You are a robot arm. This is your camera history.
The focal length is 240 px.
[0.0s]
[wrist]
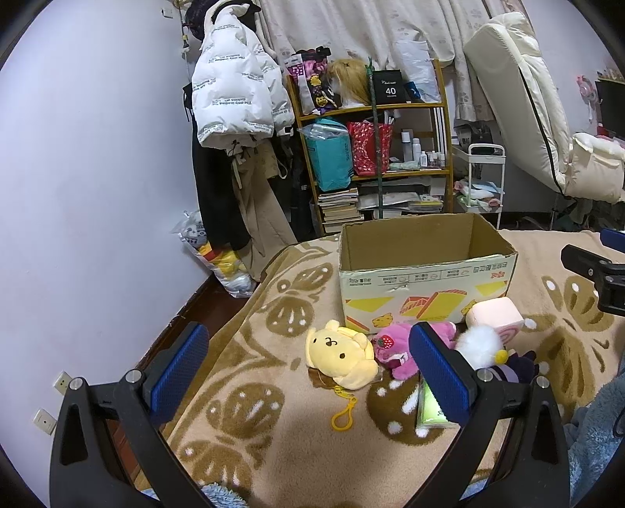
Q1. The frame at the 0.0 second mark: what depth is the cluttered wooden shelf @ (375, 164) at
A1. approximately 100.9 centimetres

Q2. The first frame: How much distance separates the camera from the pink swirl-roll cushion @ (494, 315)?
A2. approximately 23.6 centimetres

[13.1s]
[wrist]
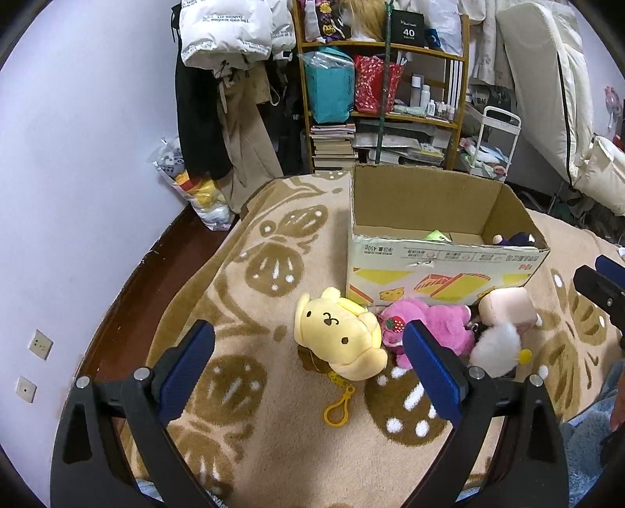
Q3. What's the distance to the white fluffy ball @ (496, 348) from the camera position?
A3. approximately 16.5 centimetres

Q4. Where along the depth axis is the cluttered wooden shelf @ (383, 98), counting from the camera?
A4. approximately 74.5 centimetres

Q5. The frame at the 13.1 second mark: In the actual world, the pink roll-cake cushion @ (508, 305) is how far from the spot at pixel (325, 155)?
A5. approximately 97.8 centimetres

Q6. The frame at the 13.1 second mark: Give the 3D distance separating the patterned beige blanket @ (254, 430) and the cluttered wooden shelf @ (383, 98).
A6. approximately 100.9 centimetres

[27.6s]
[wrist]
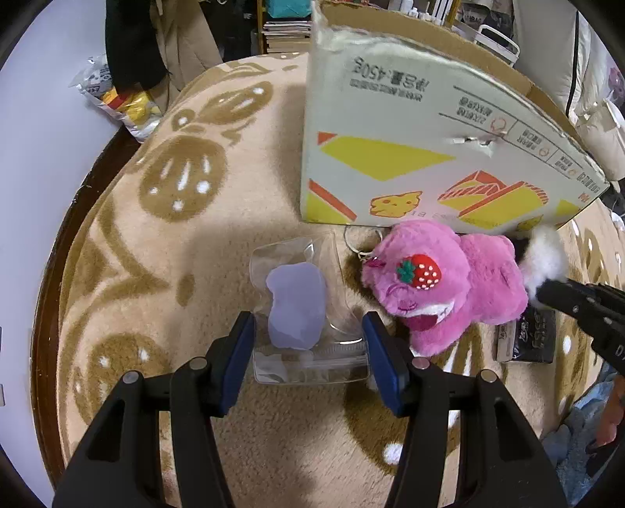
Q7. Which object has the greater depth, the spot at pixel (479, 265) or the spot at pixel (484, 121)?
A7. the spot at pixel (479, 265)

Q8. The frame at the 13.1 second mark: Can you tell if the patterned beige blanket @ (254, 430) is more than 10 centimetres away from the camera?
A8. yes

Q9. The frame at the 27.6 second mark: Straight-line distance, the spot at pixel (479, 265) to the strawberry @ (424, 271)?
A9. approximately 4.1 centimetres

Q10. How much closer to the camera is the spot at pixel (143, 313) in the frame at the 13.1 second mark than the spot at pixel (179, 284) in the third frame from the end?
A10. 24.3 centimetres

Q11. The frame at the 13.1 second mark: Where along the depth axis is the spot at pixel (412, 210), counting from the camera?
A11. approximately 33.2 centimetres

